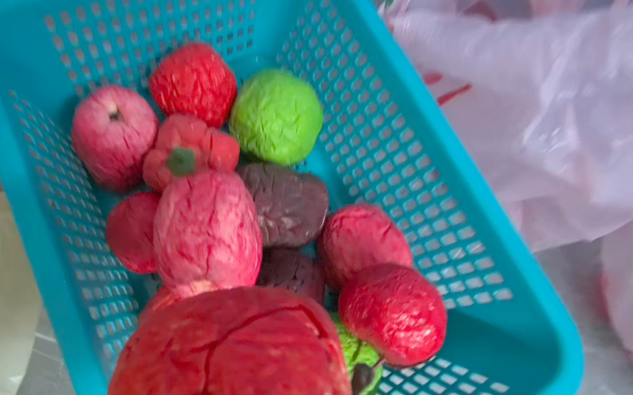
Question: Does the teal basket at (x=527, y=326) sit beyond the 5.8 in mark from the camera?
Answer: Yep.

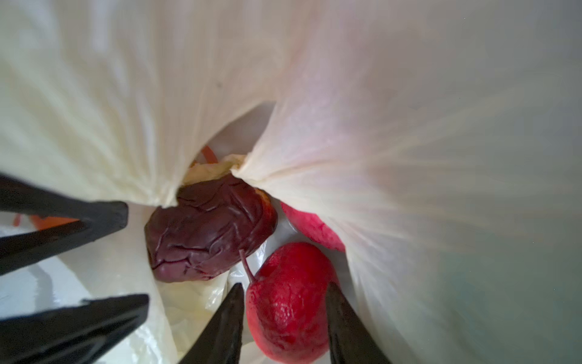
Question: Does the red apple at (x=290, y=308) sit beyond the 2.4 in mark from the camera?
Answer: Yep.

